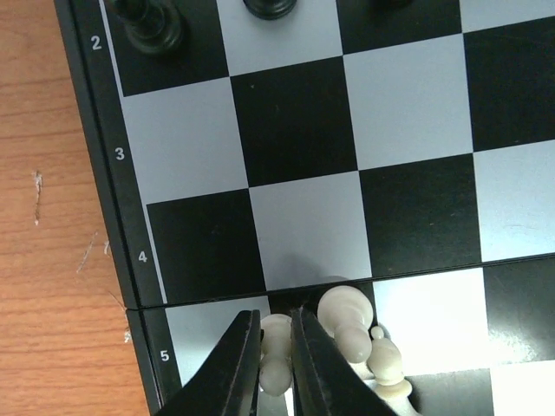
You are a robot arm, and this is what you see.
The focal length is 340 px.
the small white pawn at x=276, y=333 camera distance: 9cm
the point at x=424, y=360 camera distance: 10cm
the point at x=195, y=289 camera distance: 10cm
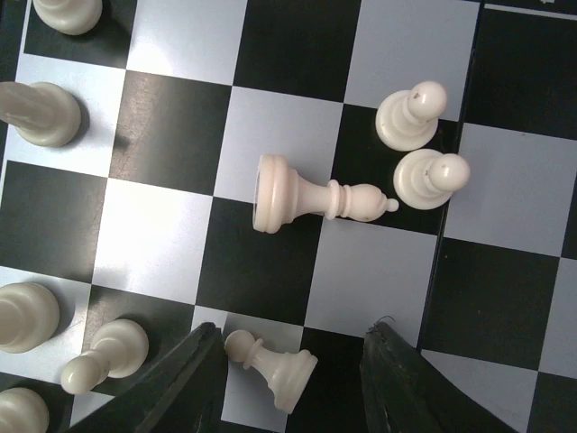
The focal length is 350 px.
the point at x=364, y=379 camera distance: 9cm
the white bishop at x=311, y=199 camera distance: 9cm
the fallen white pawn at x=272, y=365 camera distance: 10cm
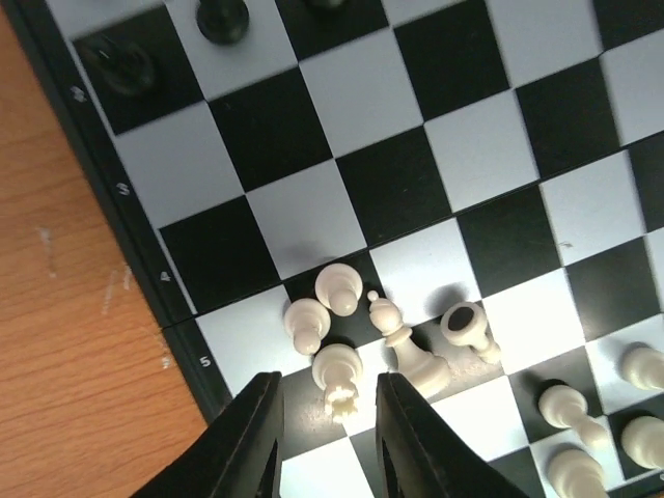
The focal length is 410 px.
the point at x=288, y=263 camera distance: 14cm
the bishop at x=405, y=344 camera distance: 14cm
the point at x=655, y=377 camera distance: 14cm
